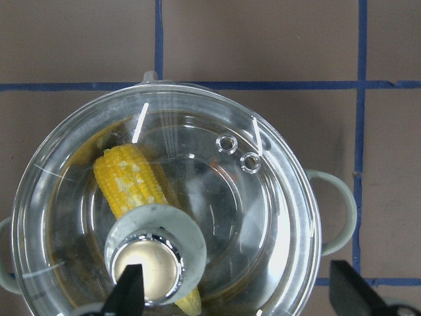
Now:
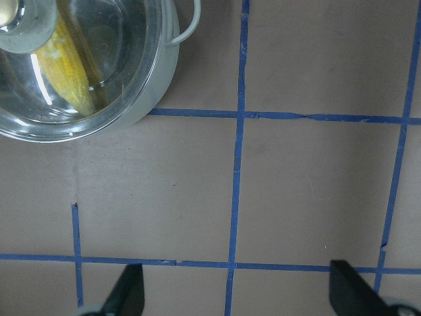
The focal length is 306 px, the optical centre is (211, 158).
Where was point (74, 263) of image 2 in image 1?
out of view
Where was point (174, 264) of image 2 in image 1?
out of view
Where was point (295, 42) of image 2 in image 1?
[411, 196]
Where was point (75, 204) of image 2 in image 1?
out of view
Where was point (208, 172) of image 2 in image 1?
out of view
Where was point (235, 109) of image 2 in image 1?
hidden
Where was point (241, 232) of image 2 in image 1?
out of view
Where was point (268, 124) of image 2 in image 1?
[385, 287]
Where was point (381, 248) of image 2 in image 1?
out of view
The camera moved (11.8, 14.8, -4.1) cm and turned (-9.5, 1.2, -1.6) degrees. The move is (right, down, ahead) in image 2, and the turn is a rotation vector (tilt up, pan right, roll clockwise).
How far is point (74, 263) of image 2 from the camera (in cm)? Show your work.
Same point in image 1: out of view, so can't triangulate
Depth: about 48.7 cm
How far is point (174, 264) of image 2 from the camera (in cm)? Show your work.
Same point in image 1: out of view, so can't triangulate
Depth: about 48.5 cm
